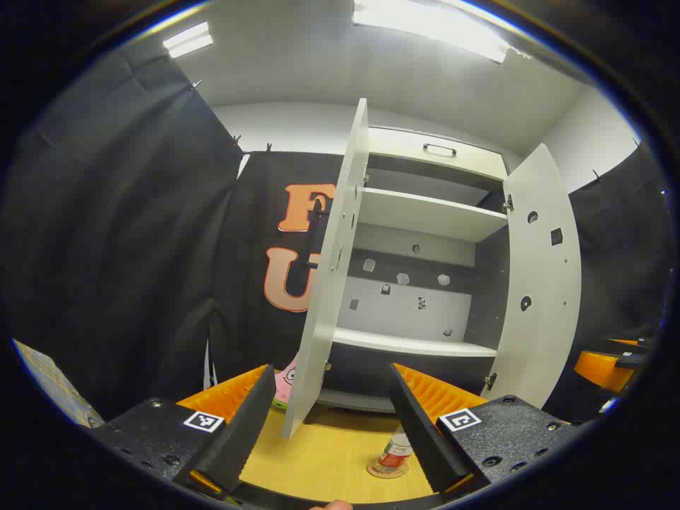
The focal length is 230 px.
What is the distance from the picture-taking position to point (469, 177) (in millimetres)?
624

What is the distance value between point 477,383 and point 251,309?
95.6 cm

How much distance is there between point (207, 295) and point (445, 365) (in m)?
1.047

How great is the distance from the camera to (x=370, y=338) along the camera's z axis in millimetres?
582

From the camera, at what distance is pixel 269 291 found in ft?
3.158

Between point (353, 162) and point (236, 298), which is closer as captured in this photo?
point (353, 162)

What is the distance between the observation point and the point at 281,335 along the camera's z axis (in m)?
0.926

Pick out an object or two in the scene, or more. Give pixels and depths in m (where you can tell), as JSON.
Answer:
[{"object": "cabinet", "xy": [422, 212], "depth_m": 0.672}, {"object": "small bottle", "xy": [393, 454]}]

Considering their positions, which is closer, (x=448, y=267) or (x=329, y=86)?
(x=448, y=267)

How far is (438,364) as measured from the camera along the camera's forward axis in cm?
67.8

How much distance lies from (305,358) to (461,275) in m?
0.736

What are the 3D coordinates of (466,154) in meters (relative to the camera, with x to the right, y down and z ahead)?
(0.429, -0.383, 0.609)

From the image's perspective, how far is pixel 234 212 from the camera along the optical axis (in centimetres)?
104.3

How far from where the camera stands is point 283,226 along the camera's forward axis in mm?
1028

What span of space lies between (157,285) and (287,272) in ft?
1.822

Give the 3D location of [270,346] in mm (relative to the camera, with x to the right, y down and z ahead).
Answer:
(-311, 473, 917)

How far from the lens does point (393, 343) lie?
1.803ft

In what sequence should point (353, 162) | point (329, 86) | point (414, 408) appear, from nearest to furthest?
point (414, 408) → point (353, 162) → point (329, 86)
